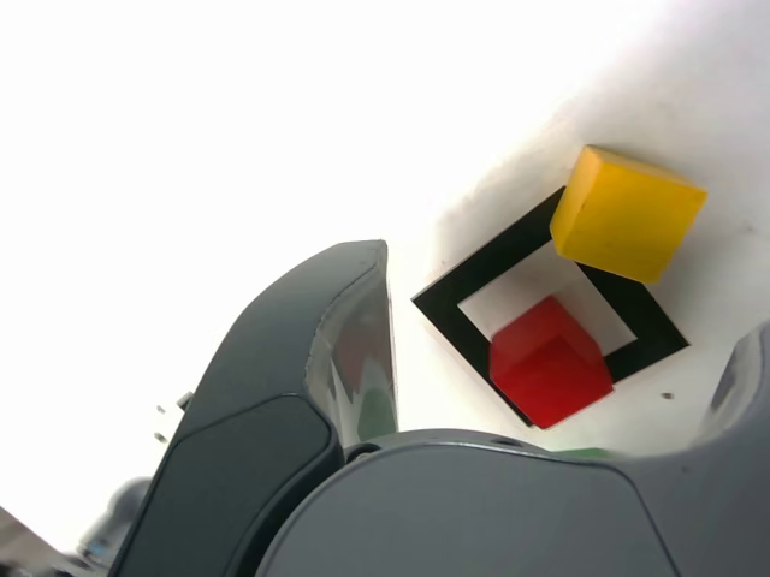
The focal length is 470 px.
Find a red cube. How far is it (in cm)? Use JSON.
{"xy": [546, 366], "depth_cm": 21.1}
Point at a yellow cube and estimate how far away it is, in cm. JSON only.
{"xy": [627, 210], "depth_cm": 17.8}
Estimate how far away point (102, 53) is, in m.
0.237
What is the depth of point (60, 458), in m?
0.395
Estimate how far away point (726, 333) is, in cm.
22.9
